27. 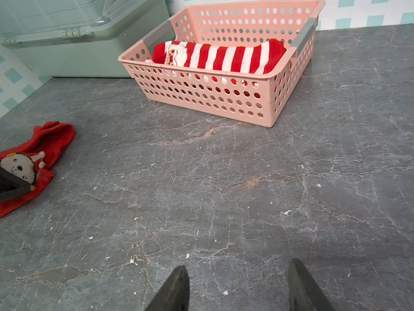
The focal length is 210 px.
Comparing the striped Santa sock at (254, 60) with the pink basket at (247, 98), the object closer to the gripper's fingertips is the pink basket.
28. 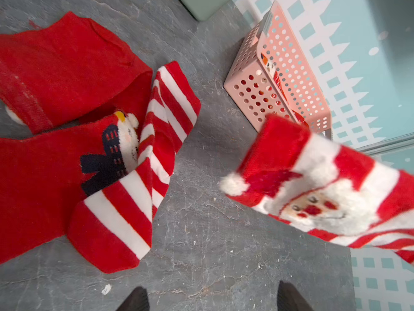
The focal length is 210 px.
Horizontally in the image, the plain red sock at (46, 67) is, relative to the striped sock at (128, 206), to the left.
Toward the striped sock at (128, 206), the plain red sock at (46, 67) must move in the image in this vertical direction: down.
